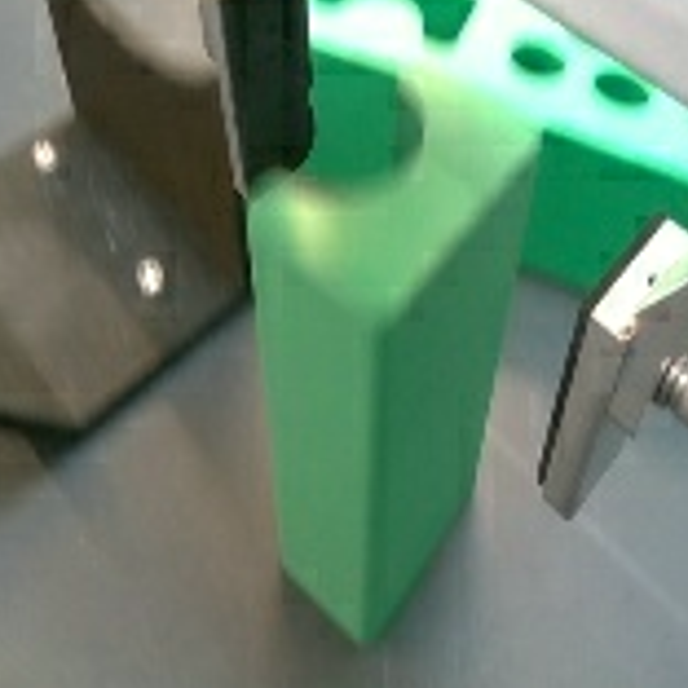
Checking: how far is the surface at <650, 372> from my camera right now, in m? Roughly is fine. around 0.11 meters
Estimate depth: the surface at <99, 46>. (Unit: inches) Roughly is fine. around 11 inches
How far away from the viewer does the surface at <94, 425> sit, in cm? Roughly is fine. around 23 centimeters
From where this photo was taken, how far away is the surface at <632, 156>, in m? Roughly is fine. around 0.23 meters
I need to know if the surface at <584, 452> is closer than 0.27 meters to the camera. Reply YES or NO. YES
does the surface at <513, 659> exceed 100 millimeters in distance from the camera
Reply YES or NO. YES
